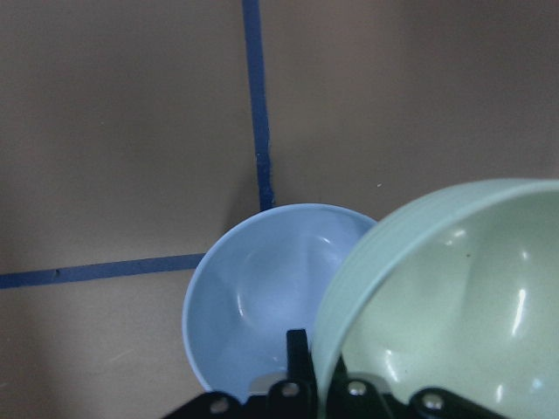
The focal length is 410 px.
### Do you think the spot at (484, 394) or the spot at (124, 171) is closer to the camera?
the spot at (484, 394)

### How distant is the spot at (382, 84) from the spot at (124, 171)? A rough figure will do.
17 centimetres

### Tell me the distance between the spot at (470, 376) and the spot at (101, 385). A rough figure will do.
24 centimetres

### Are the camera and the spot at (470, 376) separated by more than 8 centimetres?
yes

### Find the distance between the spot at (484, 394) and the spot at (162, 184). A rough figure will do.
21 centimetres

